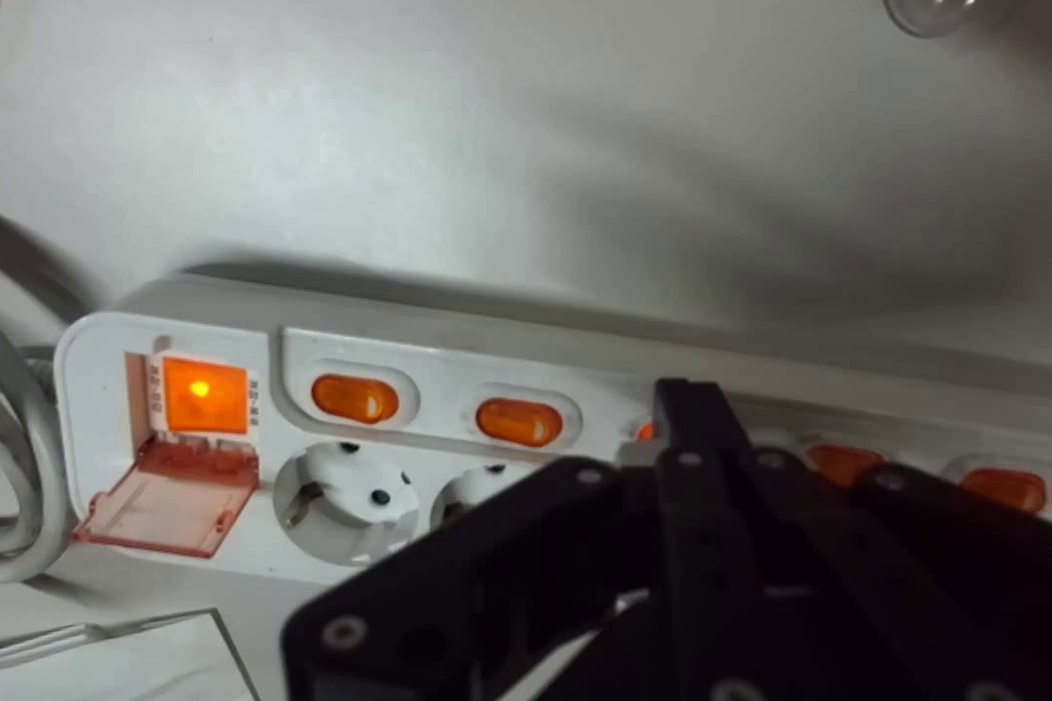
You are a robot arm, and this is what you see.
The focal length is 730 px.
Question: How wide does the lit square main switch measure?
Answer: 2 centimetres

Question: How far from the camera would you say the open red cover is?
Answer: 18 centimetres

